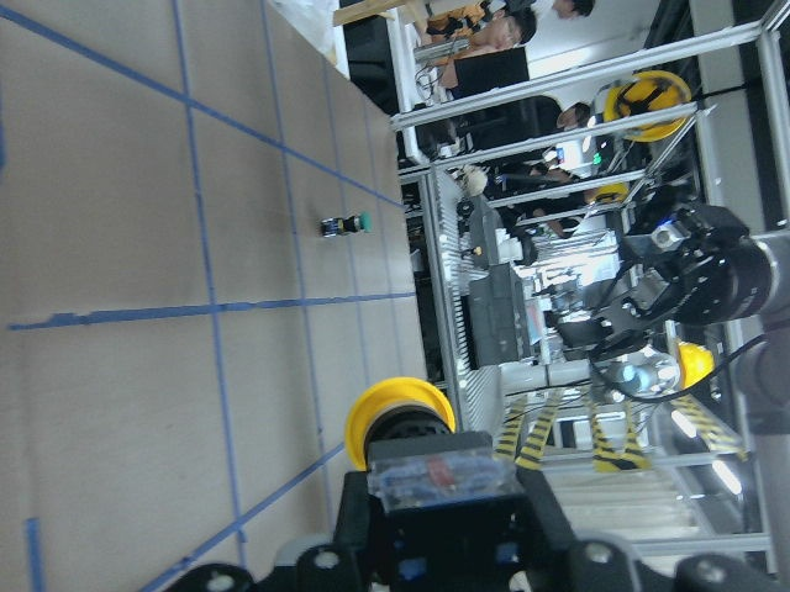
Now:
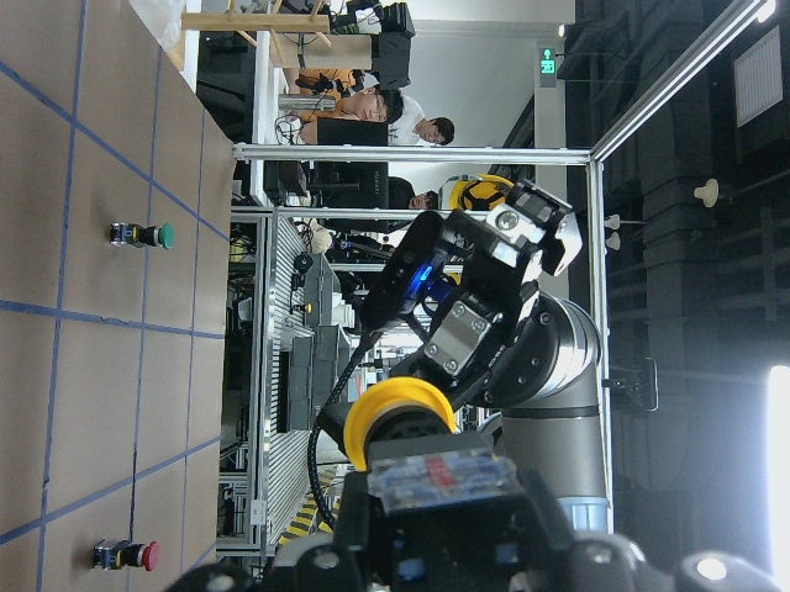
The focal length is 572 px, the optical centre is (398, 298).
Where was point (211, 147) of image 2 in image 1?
[374, 129]
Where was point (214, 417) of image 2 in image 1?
[419, 365]
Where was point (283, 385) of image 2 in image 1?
[468, 326]
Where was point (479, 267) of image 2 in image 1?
moved
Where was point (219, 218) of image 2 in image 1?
[391, 190]
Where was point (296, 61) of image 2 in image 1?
[424, 11]
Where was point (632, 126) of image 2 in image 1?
out of view
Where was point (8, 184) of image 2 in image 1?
[256, 213]
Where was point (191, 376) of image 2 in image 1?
[397, 333]
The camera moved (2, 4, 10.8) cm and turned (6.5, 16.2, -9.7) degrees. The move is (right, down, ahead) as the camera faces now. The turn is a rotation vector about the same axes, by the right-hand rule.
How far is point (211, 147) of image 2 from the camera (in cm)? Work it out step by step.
Match in image 1: (374, 129)
Lens distortion: small
Corrected for the turn = (374, 129) rotated by (-6.5, -16.2, 9.7) degrees = (234, 176)
Disparity in y = 176 − 147 = 29 px
Pixels from centre = 176 − 298 = -122 px
Depth = (focal length × move down − pixels from centre × move ahead) ÷ disparity = (572 × 4 − (-122) × 10.8) ÷ 29 = (2288 − (-1317.6)) ÷ 29 = 3605.6 ÷ 29 = 124.3 cm
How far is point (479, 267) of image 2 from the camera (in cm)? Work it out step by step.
Match in image 1: it moved, so can't triangulate
Estimated depth ≈ 26.1 cm
